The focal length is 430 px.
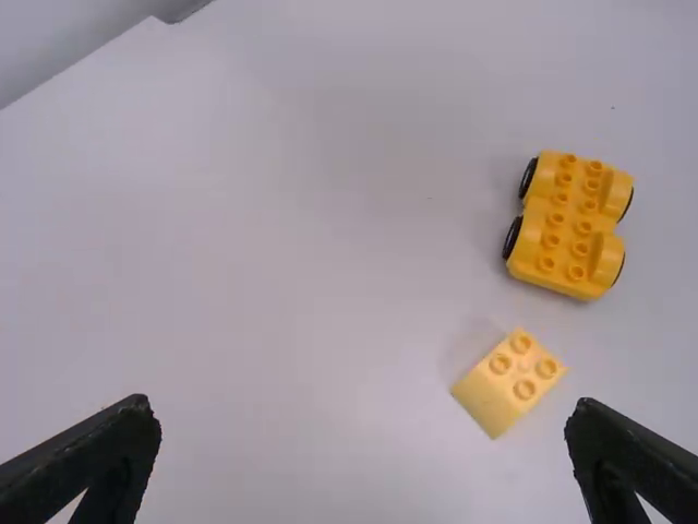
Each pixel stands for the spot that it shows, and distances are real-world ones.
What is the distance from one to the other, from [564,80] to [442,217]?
16.8cm

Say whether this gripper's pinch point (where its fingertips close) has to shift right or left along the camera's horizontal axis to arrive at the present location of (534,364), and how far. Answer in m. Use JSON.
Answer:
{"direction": "right", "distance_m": 0.088}

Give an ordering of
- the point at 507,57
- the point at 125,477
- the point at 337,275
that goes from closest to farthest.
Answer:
the point at 125,477 → the point at 337,275 → the point at 507,57

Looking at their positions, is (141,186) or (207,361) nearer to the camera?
(207,361)

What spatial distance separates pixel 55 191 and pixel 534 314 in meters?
0.332

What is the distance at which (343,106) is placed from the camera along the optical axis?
32.7 cm

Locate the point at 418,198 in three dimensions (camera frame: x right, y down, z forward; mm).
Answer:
(40, -46, 286)

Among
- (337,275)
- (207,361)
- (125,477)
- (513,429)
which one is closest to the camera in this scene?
(125,477)

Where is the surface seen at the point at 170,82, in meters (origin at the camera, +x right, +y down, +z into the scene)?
(-0.154, -0.151, 0.347)

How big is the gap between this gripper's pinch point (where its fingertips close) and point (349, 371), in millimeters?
142

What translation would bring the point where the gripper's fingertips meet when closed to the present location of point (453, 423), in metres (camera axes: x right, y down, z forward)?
(0.049, 0.047, 0.126)

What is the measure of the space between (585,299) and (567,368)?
0.044 m

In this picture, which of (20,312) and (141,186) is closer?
(20,312)

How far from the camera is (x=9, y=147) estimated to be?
32.0cm

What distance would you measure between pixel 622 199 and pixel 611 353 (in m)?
0.090

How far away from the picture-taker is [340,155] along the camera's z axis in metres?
0.305

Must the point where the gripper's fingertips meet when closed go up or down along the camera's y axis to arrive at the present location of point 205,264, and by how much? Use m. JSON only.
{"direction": "up", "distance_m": 0.035}

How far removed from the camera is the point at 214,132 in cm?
32.0

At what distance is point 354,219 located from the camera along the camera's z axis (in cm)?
28.0

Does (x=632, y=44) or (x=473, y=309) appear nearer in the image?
(x=473, y=309)

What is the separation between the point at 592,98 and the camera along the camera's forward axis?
323mm

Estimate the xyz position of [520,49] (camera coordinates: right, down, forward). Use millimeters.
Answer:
(135, -181, 352)

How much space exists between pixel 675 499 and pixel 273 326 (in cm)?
20.9

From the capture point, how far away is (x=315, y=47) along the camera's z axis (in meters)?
0.361

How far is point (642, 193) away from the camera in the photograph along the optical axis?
0.282 meters

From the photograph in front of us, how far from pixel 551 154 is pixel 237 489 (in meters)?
0.263

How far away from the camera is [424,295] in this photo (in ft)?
0.834
